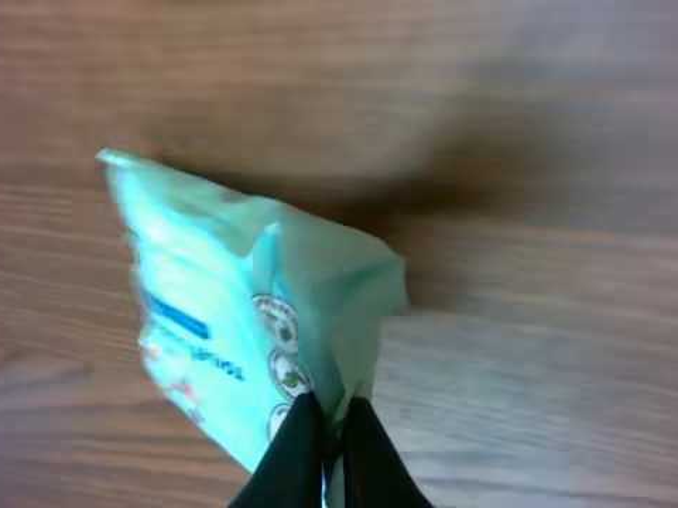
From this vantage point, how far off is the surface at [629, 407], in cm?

14.1 cm

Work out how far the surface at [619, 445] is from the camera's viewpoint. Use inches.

5.7 in

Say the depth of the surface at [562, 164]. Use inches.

5.2 in

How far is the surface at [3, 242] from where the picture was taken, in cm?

21.0 cm

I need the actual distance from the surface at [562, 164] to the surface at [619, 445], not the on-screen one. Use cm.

9.1 cm

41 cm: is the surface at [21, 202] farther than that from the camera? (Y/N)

N

